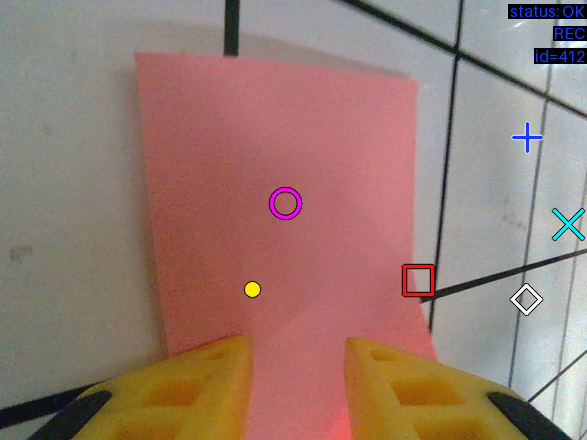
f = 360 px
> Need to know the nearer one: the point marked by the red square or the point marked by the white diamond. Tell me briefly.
The point marked by the red square is in front.
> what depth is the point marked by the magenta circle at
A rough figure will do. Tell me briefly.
I'd say 10 centimetres.
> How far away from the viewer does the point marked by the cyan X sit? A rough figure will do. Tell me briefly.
26 centimetres from the camera.
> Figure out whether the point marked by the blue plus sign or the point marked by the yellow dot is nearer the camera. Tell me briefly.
Pretty sure it's the point marked by the yellow dot.
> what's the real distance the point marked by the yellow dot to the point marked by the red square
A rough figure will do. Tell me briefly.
My estimate is 8 centimetres.
